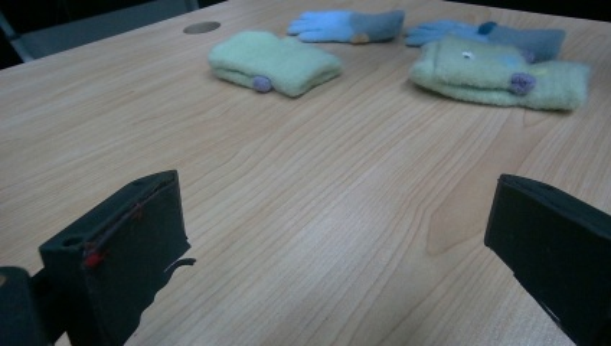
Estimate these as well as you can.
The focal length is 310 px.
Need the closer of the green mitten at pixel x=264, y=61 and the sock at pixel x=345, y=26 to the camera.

Closer: the green mitten

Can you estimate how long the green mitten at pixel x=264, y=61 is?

It comes to about 11.1 cm.

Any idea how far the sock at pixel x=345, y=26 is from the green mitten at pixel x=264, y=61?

The distance is about 12.7 cm.

